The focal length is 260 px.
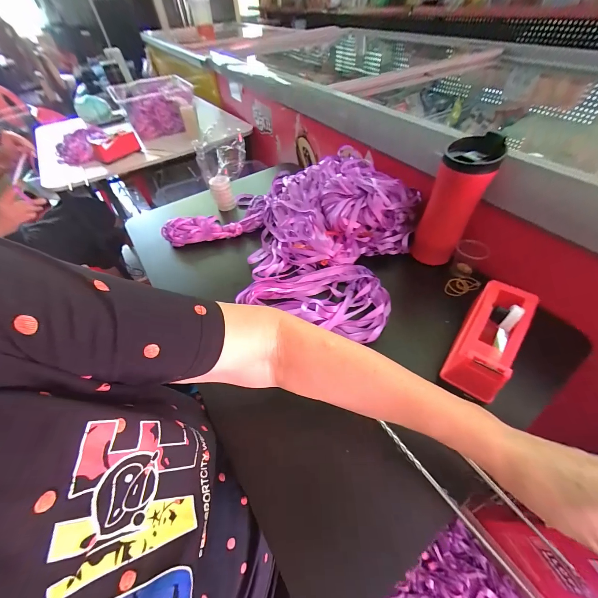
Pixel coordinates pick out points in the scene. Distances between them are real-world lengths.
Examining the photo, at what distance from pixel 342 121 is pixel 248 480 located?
949mm

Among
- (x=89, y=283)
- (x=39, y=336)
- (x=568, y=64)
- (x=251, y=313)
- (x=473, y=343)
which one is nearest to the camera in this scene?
(x=39, y=336)

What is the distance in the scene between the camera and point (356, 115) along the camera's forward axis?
30.74 inches

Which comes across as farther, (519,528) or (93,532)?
(519,528)

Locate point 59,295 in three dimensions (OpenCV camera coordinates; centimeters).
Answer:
(-13.7, -0.2, 14.9)

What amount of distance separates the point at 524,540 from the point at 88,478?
0.640 meters

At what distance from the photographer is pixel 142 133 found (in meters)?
1.175

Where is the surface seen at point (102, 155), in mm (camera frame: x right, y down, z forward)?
(-758, -555, 1004)

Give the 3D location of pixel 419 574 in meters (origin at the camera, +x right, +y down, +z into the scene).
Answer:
(0.229, 0.525, 0.495)

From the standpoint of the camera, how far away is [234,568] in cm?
29.2

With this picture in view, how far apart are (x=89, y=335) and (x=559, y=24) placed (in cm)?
286.2

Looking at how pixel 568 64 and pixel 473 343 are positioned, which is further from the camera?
pixel 568 64

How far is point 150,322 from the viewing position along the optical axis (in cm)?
20.0

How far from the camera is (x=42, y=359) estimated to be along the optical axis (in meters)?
0.143

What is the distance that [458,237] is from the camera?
439mm

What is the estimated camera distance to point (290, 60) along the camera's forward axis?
1.788m

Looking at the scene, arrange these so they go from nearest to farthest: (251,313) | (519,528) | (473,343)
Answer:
(251,313)
(473,343)
(519,528)

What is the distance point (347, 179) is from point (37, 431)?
1.702 ft

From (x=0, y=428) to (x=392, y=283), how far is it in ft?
1.611

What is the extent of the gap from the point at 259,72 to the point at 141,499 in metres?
1.433

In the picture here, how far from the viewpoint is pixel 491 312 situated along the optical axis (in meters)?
0.338

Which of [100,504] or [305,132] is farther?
[305,132]

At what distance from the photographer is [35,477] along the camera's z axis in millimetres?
135
